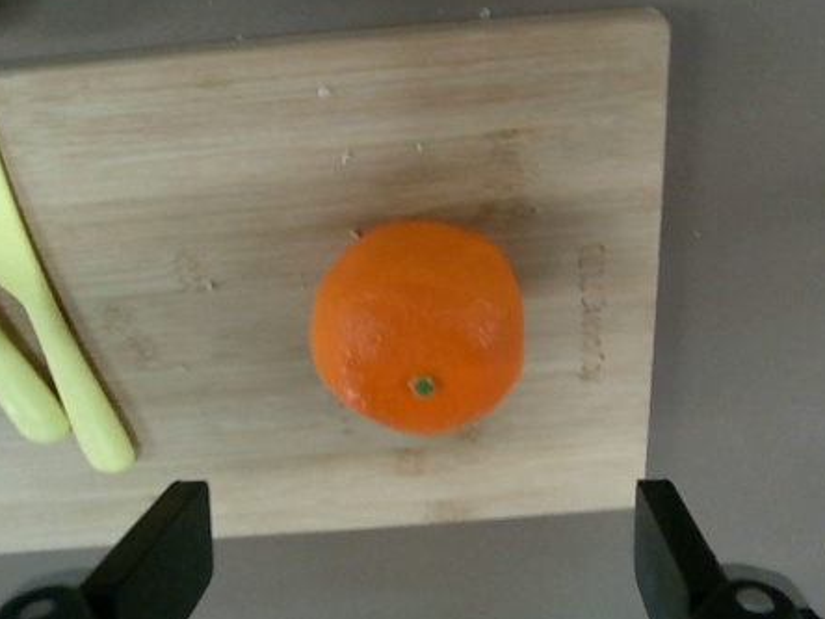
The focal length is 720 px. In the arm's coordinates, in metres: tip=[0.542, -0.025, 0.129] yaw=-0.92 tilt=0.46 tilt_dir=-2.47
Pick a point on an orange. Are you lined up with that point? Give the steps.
Orange: pixel (419, 324)
Where the gripper would land: (432, 309)
Gap right in the picture: about -0.004 m
Gap up in the picture: about -0.004 m
Picture right, in the arm's axes = (cos(yaw), sin(yaw)) = (cos(-0.92), sin(-0.92)) = (0.606, -0.796)
Picture up, in the arm's axes = (-sin(yaw), cos(yaw)) = (0.796, 0.606)
Move = gap right * picture right + gap up * picture up = -0.004 * (0.606, -0.796) + (-0.004) * (0.796, 0.606) = (-0.006, 0.001) m
Target = tip + move = (0.542, -0.025) + (-0.006, 0.001) = (0.536, -0.024) m
Distance to move = sqrt((-0.006)^2 + 0.001^2) = 0.006 m
Lined up (within 0.02 m)? 0.006 < 0.02, so yes
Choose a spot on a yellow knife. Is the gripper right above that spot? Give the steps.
Yellow knife: pixel (34, 290)
Where the gripper would land: (432, 309)
Gap right in the picture: about -0.153 m
Gap up in the picture: about -0.021 m (measured in the arm's xy plane; from this camera angle, the point appears above the landing spot)
Picture right, in the arm's axes = (cos(yaw), sin(yaw)) = (cos(-0.92), sin(-0.92)) = (0.606, -0.796)
Picture up, in the arm's axes = (-sin(yaw), cos(yaw)) = (0.796, 0.606)
Move = gap right * picture right + gap up * picture up = -0.153 * (0.606, -0.796) + (-0.021) * (0.796, 0.606) = (-0.109, 0.109) m
Target = tip + move = (0.542, -0.025) + (-0.109, 0.109) = (0.433, 0.084) m
Distance to move = sqrt((-0.109)^2 + 0.109^2) = 0.154 m
Lined up (within 0.02 m)? 0.154 >= 0.02, so no
